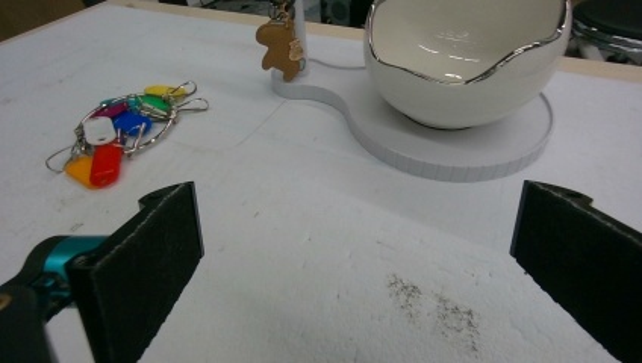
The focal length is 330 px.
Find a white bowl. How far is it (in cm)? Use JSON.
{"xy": [462, 55], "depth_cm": 27.6}
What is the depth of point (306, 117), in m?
0.302
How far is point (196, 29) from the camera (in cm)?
46.7
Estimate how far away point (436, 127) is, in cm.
25.0
